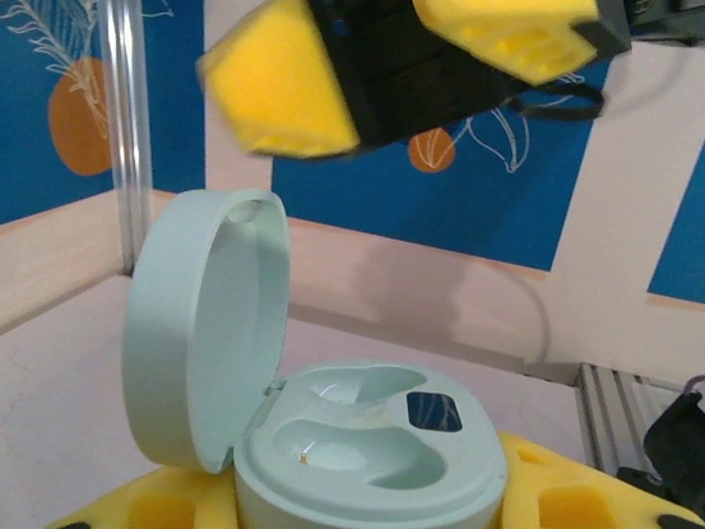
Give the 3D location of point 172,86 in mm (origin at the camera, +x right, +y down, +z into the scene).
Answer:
(-267, -265, 754)

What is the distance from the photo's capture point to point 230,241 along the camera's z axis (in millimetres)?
85

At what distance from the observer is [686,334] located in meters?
0.65

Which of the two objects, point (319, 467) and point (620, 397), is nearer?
point (319, 467)

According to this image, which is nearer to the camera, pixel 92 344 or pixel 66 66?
pixel 92 344

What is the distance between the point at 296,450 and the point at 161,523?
2.1 centimetres

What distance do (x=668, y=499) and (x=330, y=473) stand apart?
43.7cm

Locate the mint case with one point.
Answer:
[371, 486]

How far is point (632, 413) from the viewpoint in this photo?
0.61m

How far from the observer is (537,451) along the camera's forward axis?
78 mm

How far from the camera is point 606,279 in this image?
0.66 m

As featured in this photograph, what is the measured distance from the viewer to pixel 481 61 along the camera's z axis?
16.8cm

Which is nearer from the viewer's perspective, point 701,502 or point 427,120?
point 427,120

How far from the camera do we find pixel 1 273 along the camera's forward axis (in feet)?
2.09

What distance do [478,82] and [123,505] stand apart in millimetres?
158

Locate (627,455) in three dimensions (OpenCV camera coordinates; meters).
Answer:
(0.304, 0.211, 0.536)

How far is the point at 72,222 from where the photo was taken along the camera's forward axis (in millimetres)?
731

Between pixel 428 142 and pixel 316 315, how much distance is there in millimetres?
321
